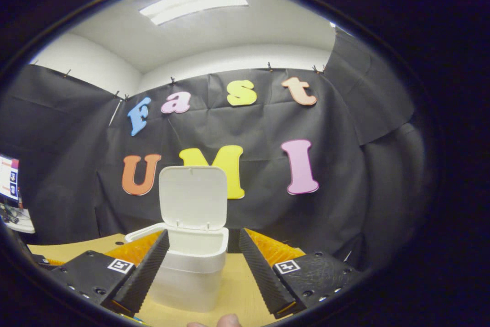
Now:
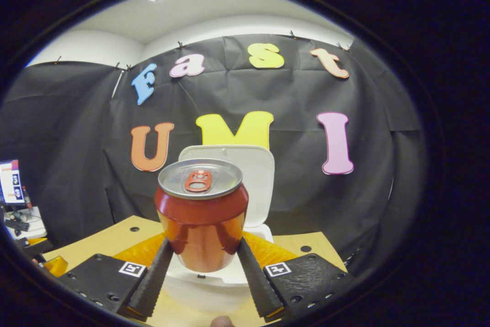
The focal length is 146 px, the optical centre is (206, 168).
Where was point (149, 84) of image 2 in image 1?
[143, 117]
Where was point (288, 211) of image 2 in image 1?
[259, 229]
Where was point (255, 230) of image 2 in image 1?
[215, 234]
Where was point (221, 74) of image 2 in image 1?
[203, 112]
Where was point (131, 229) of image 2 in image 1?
[116, 242]
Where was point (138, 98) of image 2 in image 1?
[132, 130]
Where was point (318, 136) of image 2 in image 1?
[282, 163]
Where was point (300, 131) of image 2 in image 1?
[266, 160]
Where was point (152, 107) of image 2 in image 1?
[143, 138]
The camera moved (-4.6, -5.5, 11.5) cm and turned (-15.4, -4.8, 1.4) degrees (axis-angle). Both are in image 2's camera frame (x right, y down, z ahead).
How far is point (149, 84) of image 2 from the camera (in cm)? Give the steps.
In image 1: (143, 117)
Lens distortion: too large to triangulate
Estimated depth ≈ 79.2 cm
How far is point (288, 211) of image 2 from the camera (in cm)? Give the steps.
In image 1: (259, 229)
Lens distortion: too large to triangulate
Estimated depth ≈ 54.7 cm
